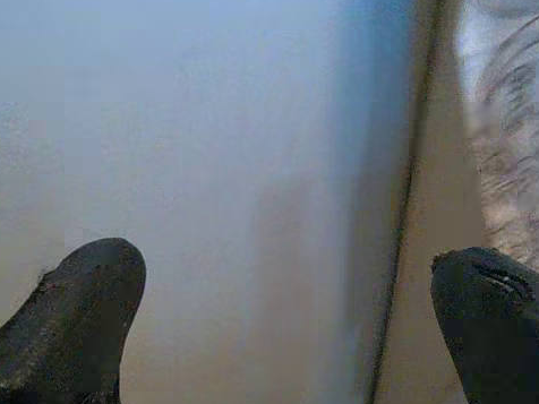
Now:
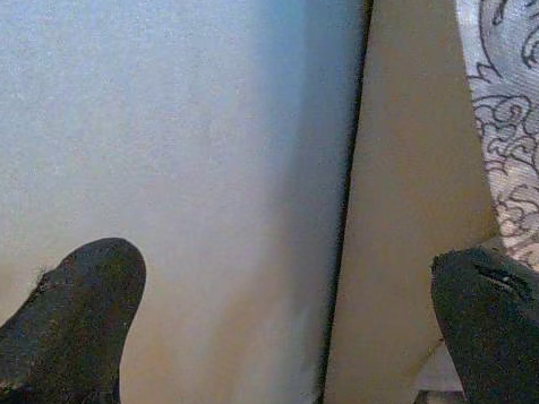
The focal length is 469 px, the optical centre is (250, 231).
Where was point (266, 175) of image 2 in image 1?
[339, 198]
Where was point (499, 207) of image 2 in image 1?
[493, 235]
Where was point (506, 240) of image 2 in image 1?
hidden
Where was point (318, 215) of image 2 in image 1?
[384, 247]
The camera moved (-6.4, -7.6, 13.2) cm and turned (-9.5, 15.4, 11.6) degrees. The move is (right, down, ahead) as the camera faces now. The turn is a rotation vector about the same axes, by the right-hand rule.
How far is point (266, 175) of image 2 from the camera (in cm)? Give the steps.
Same point in image 1: (339, 198)
Lens distortion: small
Corrected for the turn = (339, 198) rotated by (9.5, -15.4, -11.6) degrees = (196, 114)
Parallax in x = 196 - 266 = -70 px
Pixels from centre = 196 - 250 = -54 px
Depth = (focal length * move right - pixels from centre * move ahead) / parallax = (469 * (-6.4) - (-54) * 13.2) / (-70) = (-3001.6 - (-712.8)) / (-70) = -2288.8 / (-70) = 32.7 cm
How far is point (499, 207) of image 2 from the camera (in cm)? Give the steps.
Same point in image 1: (493, 235)
Lens distortion: small
Corrected for the turn = (493, 235) rotated by (9.5, -15.4, -11.6) degrees = (342, 126)
Parallax in x = 342 - 499 = -157 px
Pixels from centre = 342 - 250 = 92 px
Depth = (focal length * move right - pixels from centre * move ahead) / parallax = (469 * (-6.4) - 92 * 13.2) / (-157) = (-3001.6 - 1214.4) / (-157) = -4216 / (-157) = 26.9 cm
